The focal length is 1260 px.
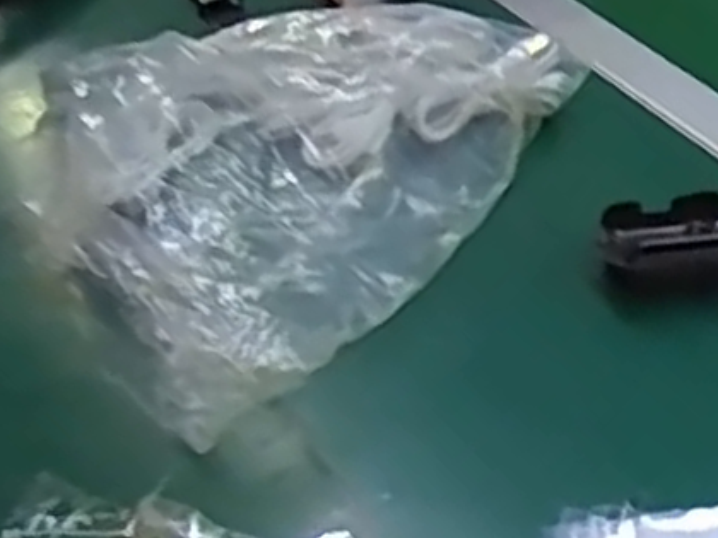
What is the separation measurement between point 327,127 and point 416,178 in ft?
0.209

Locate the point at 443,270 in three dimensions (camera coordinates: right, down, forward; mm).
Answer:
(42, 1, 623)

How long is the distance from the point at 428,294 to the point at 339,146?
0.462 feet

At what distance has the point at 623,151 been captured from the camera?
25.49 inches

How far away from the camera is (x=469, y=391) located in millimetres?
632

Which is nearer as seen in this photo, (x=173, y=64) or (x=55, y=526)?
(x=55, y=526)

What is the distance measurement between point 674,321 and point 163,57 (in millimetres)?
285

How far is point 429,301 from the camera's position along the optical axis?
61.3cm

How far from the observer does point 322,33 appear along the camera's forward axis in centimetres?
67.7

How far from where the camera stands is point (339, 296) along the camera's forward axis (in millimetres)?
623

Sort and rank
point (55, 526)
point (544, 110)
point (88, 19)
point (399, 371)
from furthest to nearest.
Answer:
point (88, 19)
point (544, 110)
point (399, 371)
point (55, 526)

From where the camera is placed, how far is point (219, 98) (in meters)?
0.676

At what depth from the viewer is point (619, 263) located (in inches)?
23.72

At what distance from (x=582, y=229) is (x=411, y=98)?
0.139 metres

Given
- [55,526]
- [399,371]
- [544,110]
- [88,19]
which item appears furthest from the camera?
[88,19]

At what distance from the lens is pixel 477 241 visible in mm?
637

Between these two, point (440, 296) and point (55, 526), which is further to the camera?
point (440, 296)

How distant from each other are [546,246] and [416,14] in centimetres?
16.4

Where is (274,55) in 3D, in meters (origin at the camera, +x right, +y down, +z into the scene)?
(-0.044, -0.113, 0.671)

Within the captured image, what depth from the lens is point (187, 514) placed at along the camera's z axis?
51.9 cm

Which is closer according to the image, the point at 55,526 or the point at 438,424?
the point at 55,526

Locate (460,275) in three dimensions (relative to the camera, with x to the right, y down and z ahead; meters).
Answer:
(0.050, 0.003, 0.620)

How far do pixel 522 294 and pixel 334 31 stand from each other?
0.181m
